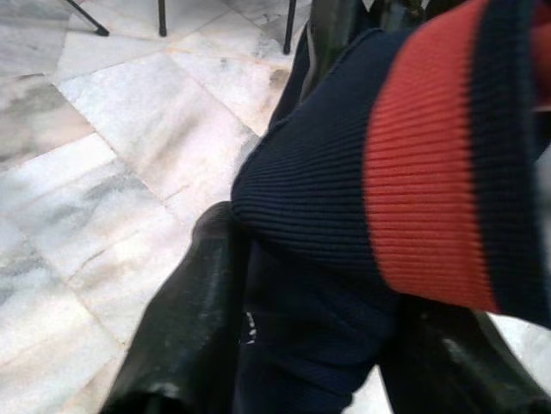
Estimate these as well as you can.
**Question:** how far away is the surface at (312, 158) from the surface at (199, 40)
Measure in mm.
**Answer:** Best guess: 1166 mm.

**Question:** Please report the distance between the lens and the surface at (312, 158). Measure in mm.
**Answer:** The depth is 70 mm.

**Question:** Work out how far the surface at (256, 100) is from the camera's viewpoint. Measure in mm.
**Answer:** The depth is 995 mm.

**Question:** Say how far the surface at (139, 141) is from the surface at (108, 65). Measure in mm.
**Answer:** Close to 298 mm.

